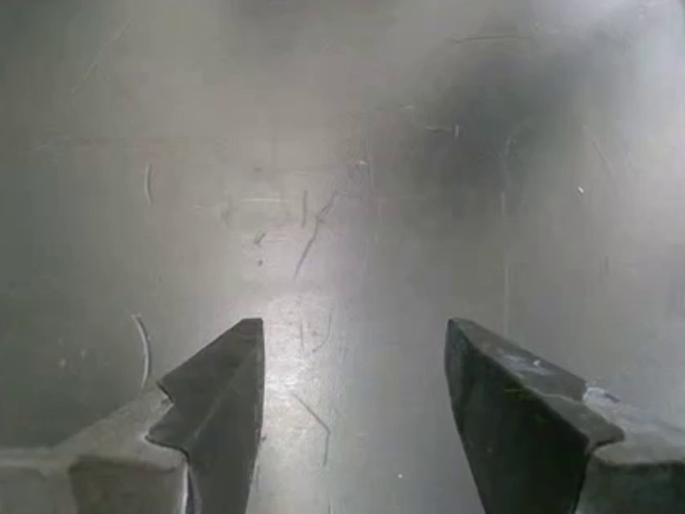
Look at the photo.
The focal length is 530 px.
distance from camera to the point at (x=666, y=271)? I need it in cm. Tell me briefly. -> The camera sees the point at (x=666, y=271) at a depth of 30.8 centimetres.
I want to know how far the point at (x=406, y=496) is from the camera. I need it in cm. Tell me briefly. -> The z-distance from the camera to the point at (x=406, y=496) is 21.5 centimetres.
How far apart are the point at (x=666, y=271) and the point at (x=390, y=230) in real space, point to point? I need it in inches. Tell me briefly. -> Measured in 3D, the distance from the point at (x=666, y=271) to the point at (x=390, y=230) is 6.7 inches.
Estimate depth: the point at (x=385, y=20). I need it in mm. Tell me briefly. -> The point at (x=385, y=20) appears at a camera distance of 283 millimetres.
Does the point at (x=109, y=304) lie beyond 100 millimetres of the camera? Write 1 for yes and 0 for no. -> 1
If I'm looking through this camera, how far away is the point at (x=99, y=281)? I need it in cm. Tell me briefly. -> Measured from the camera, the point at (x=99, y=281) is 19.1 centimetres away.
